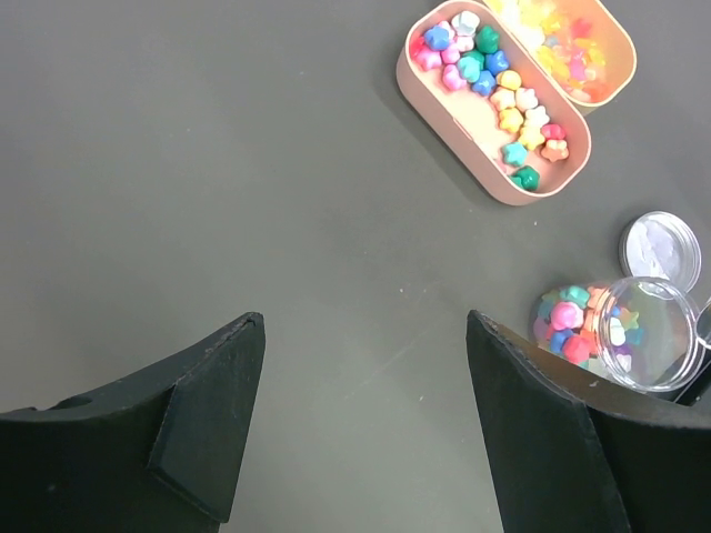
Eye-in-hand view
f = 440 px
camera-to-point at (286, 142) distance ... 37 centimeters
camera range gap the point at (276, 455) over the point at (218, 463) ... 24 centimeters
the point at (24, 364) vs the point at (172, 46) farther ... the point at (172, 46)
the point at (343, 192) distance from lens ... 38 centimeters
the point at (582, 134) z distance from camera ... 39 centimeters
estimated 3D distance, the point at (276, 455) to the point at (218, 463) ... 26 centimeters
